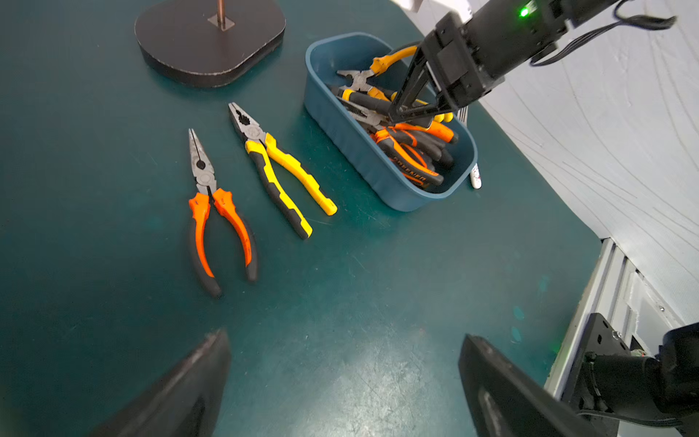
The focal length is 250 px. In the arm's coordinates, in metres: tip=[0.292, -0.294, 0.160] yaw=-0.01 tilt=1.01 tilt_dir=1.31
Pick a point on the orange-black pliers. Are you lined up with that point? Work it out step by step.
Orange-black pliers: at (202, 170)
Going straight down, the gripper lands at: (285, 351)
Offset right in the image ≈ -0.100 m
Offset up in the image ≈ 0.149 m
Image right, in the arm's axes = (cos(yaw), sin(yaw)) = (cos(-0.01), sin(-0.01)) = (1.000, -0.010)
Image up, in the arm's axes = (-sin(yaw), cos(yaw)) = (0.010, 1.000)
Move = offset right × image right + offset up × image up = -0.100 × (1.000, -0.010) + 0.149 × (0.010, 1.000) = (-0.099, 0.150) m
Goal = tip + move = (0.292, -0.294) + (-0.099, 0.150) = (0.193, -0.144) m
Length of the move = √((-0.099)² + 0.150²) = 0.180 m
Lined up (within 0.02 m)? 0.180 ≥ 0.02, so no
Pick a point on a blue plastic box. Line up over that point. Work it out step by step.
Blue plastic box: at (350, 50)
Going straight down, the gripper lands at: (285, 351)
Offset right in the image ≈ 0.047 m
Offset up in the image ≈ 0.364 m
Image right, in the arm's axes = (cos(yaw), sin(yaw)) = (cos(-0.01), sin(-0.01)) = (1.000, -0.010)
Image up, in the arm's axes = (-sin(yaw), cos(yaw)) = (0.010, 1.000)
Move = offset right × image right + offset up × image up = 0.047 × (1.000, -0.010) + 0.364 × (0.010, 1.000) = (0.051, 0.364) m
Goal = tip + move = (0.292, -0.294) + (0.051, 0.364) = (0.343, 0.070) m
Length of the move = √(0.051² + 0.364²) = 0.368 m
Lined up before the move (within 0.02 m)? 0.368 ≥ 0.02, so no
